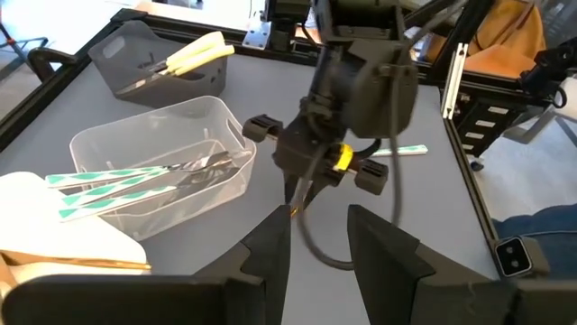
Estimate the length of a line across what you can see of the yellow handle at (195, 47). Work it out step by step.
Actual size ≈ 10.8 cm
Opposite edges: (165, 61), (221, 36)
Size in pixels = √((221 − 165)² + (61 − 36)²) = 61 px
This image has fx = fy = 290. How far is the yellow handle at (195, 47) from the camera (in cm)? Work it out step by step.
Depth = focal length × actual size / size in pixels = 290 × 10.8 / 61 = 51.3 cm
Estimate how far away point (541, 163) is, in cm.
173.6
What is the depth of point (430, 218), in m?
0.44
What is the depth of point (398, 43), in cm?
22.4
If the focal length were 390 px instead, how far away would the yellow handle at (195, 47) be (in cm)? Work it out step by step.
Depth = focal length × actual size / size in pixels = 390 × 10.8 / 61 = 69.0 cm
